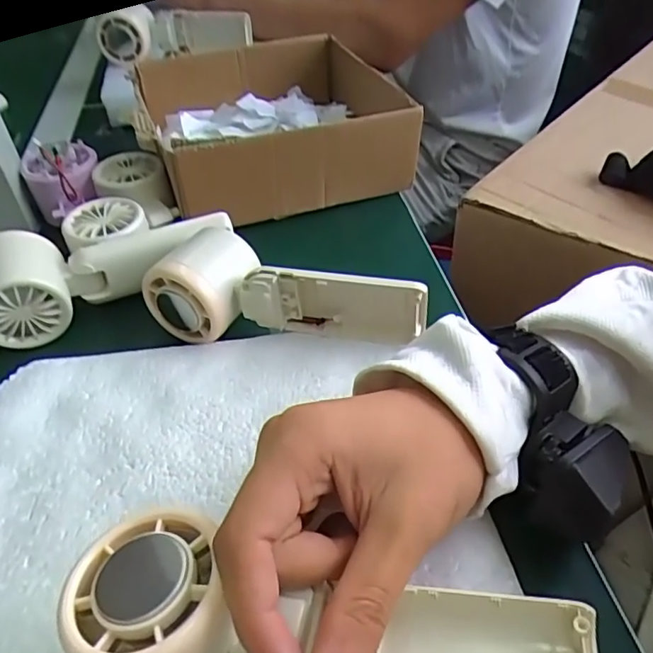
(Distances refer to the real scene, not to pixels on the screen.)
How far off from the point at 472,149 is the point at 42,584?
2.640 ft

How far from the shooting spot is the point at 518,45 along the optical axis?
2.478 feet

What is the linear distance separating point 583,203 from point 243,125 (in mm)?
302

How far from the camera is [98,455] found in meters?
0.285

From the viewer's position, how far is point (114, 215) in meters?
0.376

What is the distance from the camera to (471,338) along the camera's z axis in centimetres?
24.5

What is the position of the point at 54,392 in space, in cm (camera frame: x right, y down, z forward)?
(-15.2, 3.7, 31.0)

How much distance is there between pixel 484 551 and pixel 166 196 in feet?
1.064

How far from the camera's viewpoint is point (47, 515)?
26.1cm

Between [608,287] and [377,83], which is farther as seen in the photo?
[377,83]

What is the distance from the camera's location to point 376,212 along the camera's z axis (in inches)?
18.26

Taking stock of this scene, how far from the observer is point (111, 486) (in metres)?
0.271

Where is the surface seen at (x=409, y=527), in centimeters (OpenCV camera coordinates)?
(2.8, 6.7, 18.7)

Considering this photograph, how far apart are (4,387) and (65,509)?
9.1 centimetres

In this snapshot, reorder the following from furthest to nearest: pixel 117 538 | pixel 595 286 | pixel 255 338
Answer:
pixel 255 338 → pixel 595 286 → pixel 117 538

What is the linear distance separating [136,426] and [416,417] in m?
0.160

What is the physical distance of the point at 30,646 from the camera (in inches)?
8.62

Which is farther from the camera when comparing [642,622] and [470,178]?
[470,178]

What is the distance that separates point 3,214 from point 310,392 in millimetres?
285

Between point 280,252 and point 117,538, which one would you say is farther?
point 280,252

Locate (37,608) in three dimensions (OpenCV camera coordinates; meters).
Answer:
(-0.119, 0.116, 0.229)

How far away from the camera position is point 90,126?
57.2 cm

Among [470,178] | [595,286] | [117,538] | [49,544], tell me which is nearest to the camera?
[117,538]
